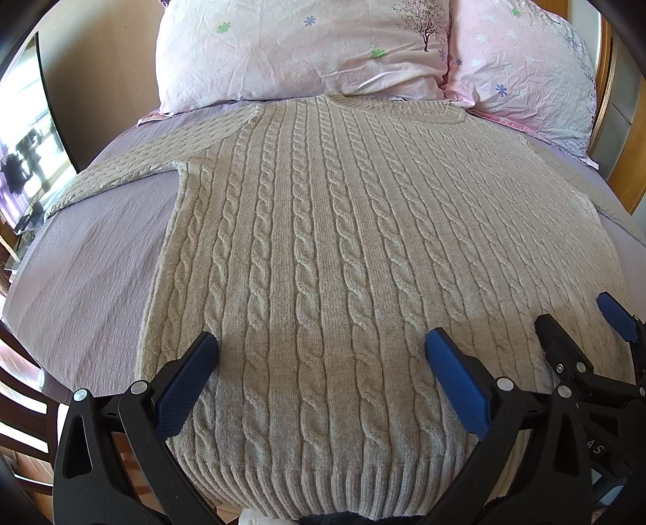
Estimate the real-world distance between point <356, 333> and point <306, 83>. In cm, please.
37 centimetres
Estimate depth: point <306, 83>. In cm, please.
31 centimetres
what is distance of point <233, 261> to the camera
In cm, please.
14 centimetres
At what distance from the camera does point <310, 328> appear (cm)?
12 centimetres
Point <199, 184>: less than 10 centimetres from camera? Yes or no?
no
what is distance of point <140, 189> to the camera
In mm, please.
207 millimetres
